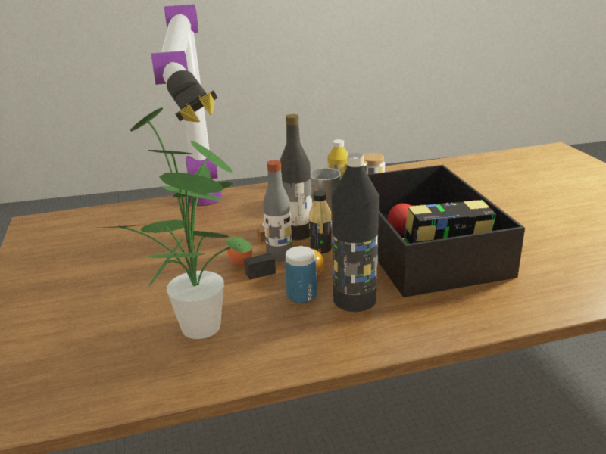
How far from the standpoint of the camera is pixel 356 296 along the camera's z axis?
3.800 feet

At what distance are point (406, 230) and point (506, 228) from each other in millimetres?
211

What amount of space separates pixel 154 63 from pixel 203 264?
475 mm

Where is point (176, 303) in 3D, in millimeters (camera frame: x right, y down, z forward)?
(-228, 137, 1071)

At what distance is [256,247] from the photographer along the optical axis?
56.13 inches

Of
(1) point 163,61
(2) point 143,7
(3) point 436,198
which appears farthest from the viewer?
(2) point 143,7

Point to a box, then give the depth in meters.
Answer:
[447,221], 1.237 meters

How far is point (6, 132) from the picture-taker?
3.46m

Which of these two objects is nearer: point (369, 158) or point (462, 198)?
point (462, 198)

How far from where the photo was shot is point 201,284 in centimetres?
110.6

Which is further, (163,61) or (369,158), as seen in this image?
(369,158)

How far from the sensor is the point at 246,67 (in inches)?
139.79

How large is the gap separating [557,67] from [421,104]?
95.2cm

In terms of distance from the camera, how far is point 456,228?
1.25 metres

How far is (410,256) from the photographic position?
3.849 ft

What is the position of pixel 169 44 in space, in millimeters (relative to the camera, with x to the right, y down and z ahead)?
(-322, -440, 1428)

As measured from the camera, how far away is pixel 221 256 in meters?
1.39

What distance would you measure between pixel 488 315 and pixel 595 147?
3508 mm
